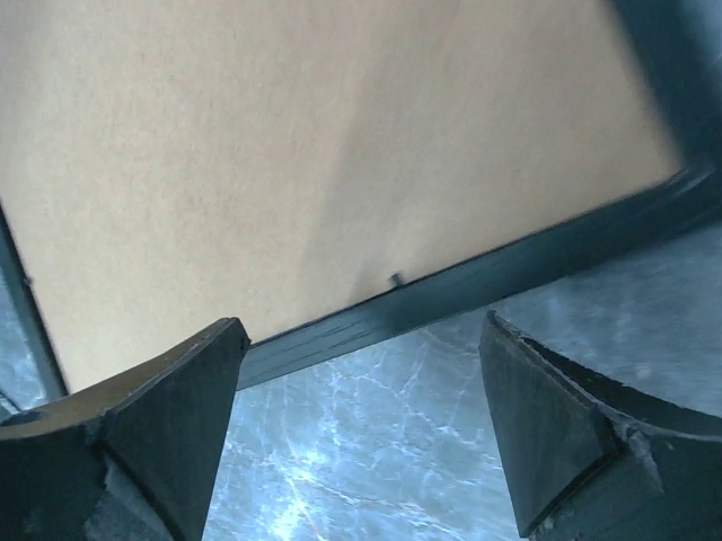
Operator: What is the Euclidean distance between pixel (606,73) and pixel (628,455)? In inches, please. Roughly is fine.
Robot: 5 inches
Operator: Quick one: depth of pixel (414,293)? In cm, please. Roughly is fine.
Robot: 18 centimetres
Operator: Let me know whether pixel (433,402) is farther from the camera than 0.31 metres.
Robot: No
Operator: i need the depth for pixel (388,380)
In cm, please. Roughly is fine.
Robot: 19 centimetres
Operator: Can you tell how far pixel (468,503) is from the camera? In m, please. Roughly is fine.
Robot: 0.19 metres
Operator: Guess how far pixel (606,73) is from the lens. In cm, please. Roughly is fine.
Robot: 15 centimetres
